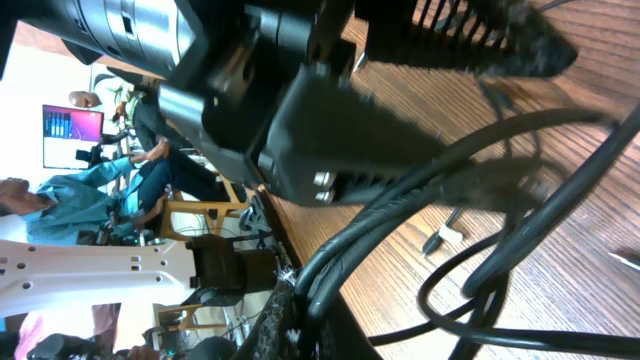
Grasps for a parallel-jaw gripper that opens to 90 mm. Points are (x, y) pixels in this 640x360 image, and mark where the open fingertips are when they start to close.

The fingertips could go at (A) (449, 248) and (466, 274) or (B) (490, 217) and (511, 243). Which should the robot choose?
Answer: A

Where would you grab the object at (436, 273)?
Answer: [[446, 247], [467, 277]]

